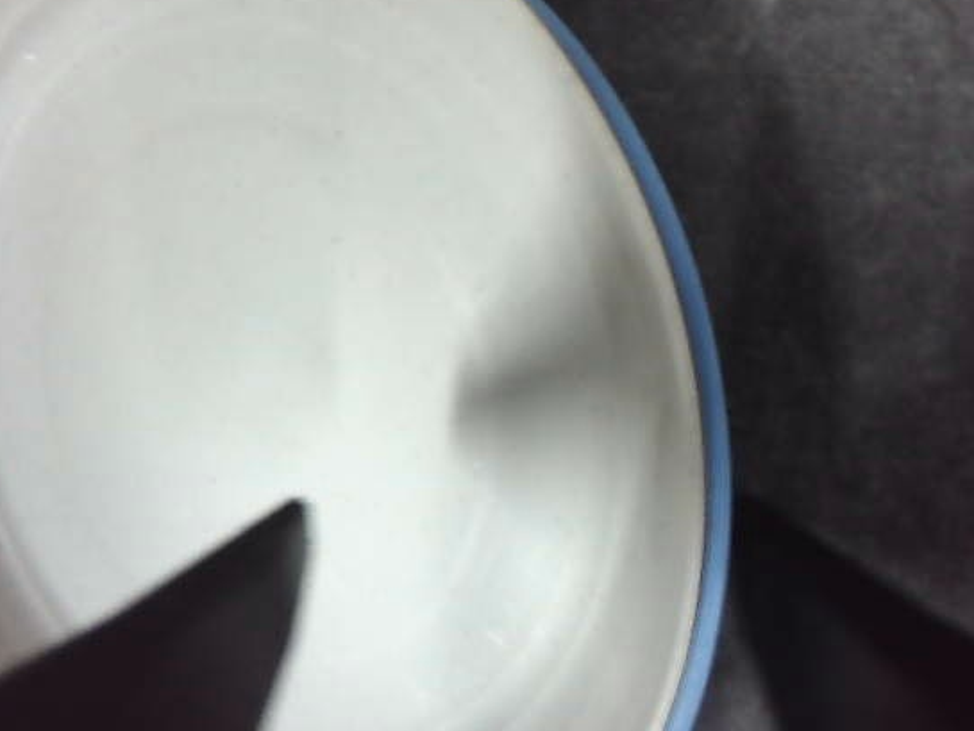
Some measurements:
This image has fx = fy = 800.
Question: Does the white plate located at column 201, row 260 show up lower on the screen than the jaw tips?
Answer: No

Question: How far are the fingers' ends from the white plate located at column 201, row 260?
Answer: Around 9.1 centimeters

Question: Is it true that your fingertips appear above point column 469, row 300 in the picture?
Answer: No

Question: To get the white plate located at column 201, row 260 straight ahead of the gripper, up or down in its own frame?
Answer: Up

